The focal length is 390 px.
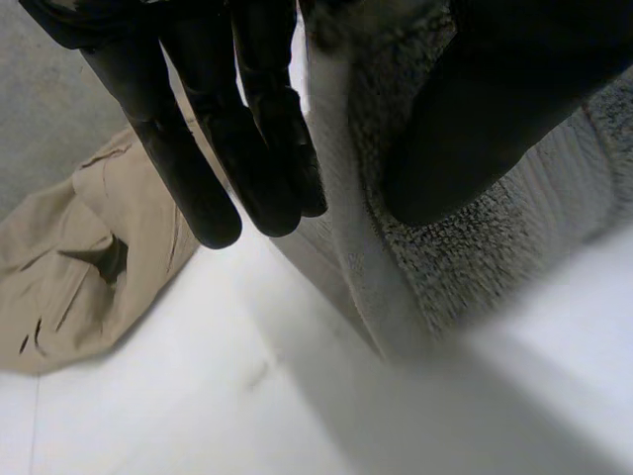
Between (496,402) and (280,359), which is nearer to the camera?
(496,402)

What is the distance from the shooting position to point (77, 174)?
33.4cm

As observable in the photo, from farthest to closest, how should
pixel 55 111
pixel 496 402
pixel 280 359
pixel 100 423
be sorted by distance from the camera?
pixel 55 111 > pixel 100 423 > pixel 280 359 > pixel 496 402

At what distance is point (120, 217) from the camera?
0.316m

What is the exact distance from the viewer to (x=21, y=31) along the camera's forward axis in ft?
1.766

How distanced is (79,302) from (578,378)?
32.7 cm

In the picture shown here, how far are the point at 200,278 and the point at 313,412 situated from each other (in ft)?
0.538

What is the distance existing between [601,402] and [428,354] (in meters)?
0.066

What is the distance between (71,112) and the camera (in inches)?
23.68

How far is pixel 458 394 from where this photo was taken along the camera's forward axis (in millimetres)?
166

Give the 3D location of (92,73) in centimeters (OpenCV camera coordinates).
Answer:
(-34.9, -25.9, 59.6)

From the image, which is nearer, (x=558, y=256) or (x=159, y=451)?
(x=558, y=256)

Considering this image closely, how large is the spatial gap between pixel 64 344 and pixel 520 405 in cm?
31.3

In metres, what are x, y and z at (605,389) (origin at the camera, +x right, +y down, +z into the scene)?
(0.106, 0.055, 0.141)

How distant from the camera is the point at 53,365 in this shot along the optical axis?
34.6 centimetres

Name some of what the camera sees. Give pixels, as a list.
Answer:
- towel (396, 237)

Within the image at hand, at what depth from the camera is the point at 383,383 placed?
0.185 meters

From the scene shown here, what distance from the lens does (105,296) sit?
0.331 m
